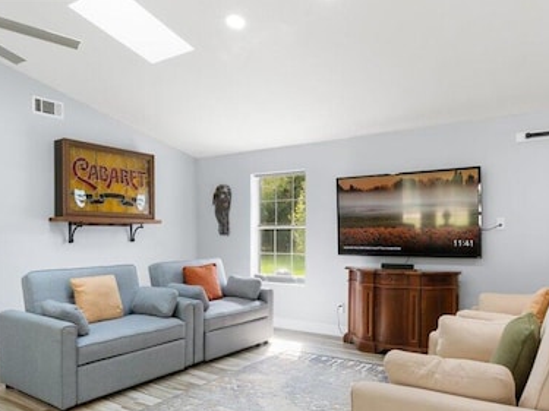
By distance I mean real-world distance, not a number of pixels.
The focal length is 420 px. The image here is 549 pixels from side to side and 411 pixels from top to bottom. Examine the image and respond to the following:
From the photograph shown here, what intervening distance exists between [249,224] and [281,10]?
127 inches

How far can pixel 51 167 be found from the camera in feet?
15.8

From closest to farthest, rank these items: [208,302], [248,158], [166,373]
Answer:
[166,373] → [208,302] → [248,158]

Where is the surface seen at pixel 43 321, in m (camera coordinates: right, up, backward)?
(-1.67, -0.85, -3.03)

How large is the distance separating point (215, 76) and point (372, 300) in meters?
2.76

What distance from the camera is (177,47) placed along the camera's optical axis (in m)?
3.83

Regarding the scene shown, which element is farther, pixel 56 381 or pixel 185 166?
pixel 185 166

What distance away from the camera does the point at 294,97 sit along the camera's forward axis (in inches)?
170

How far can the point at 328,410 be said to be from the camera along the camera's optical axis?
286 cm

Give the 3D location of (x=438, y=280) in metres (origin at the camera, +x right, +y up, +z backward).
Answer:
(1.63, -0.75, -4.08)

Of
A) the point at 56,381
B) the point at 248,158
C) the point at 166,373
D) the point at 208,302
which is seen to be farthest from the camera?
the point at 248,158

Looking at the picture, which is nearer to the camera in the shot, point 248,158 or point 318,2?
point 318,2

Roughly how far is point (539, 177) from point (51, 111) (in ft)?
16.9

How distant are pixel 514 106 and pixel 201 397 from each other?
3.79 metres

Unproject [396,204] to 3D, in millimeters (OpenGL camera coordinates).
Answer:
(1342, 3, -4611)

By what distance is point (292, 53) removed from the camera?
3.63 m

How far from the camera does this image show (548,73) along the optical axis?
3.45 metres

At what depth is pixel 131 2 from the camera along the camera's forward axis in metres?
3.52

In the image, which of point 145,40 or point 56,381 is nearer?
point 56,381

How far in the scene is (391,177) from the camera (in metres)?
4.66

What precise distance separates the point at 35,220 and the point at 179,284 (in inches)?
69.7

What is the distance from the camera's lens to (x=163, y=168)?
603cm

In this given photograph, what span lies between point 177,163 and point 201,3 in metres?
3.32
